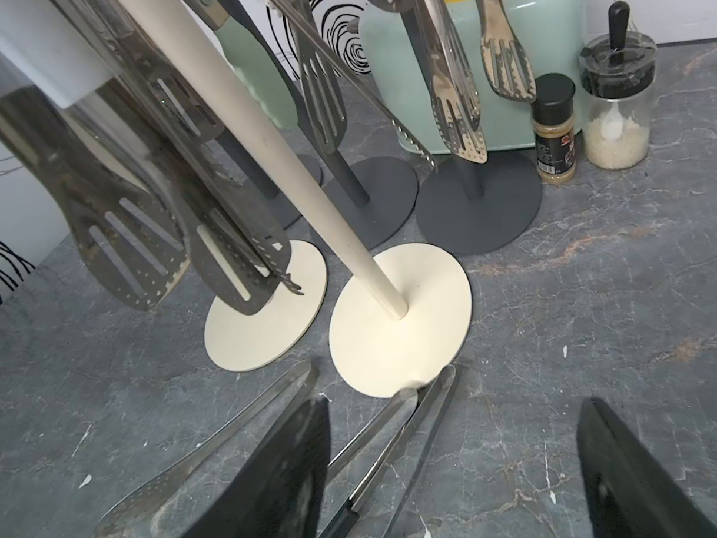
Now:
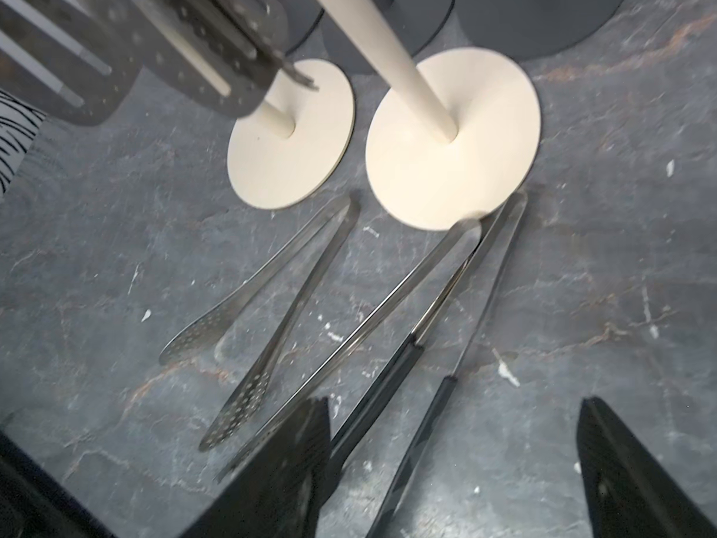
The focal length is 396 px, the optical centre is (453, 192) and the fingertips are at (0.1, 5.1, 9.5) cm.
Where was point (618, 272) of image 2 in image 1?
[526, 441]
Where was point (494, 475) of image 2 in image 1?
out of view
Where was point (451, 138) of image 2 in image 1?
[401, 315]
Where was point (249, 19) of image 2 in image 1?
[266, 252]
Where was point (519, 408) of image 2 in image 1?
out of view
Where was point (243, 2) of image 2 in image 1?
[265, 244]
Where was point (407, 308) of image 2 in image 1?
[348, 475]
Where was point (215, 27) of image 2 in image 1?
[246, 257]
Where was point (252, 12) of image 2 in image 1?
[268, 248]
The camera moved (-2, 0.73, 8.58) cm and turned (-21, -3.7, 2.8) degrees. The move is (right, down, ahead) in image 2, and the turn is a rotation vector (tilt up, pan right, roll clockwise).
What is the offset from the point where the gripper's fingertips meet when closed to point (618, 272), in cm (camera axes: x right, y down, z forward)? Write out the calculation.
Same point in image 1: (526, 441)
Lens distortion: small
Corrected for the turn = (526, 441) rotated by (21, 3.7, -2.8) degrees = (548, 268)
Shift in x = 548 − 618 = -70 px
Pixels from centre = 548 − 453 = 95 px
Depth = (focal length × move right − pixels from centre × move ahead) / shift = (396 × (-2) − 95 × 8.58) / (-70) = (-792 − 815.1) / (-70) = -1607.1 / (-70) = 23.0 cm
Right of the camera ≈ 9.6 cm
Down from the camera ≈ 4.4 cm
Offset = (right, down, depth) − fingertips = (9.6, 4.4, 23.0) − (0.1, 5.1, 9.5) = (9.5, -0.7, 13.5) cm
Between the fingers? no
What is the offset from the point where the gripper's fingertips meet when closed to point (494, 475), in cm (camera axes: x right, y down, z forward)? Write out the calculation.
Same point in image 1: out of view, so can't triangulate
Estimated depth ≈ 22.0 cm
Right of the camera ≈ 2.3 cm
Down from the camera ≈ 14.7 cm
Offset = (right, down, depth) − fingertips = (2.3, 14.7, 22.0) − (0.1, 5.1, 9.5) = (2.2, 9.6, 12.5) cm
Between the fingers? no
